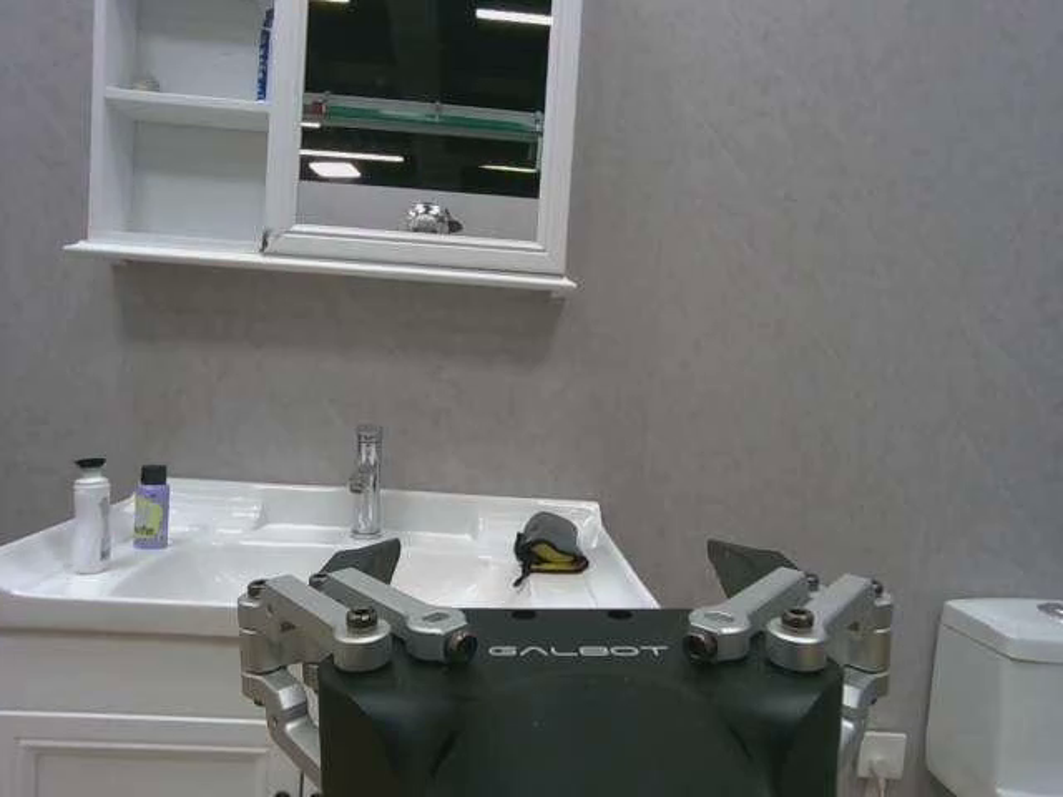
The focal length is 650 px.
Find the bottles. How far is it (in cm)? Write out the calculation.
Pixel: (92, 517)
Endpoints: (91, 459), (91, 573)
Apparent size = 573 - 459 = 114 px
Real size ≈ 15.0 cm
Depth = focal length × real size / apparent size = 650 × 15.0 / 114 = 85.5 cm
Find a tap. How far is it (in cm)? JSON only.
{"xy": [367, 474], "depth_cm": 108.0}
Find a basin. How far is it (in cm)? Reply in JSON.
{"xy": [251, 557], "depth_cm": 103.3}
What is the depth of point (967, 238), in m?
1.199
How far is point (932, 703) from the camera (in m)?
1.226
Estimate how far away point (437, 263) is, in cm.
104.5
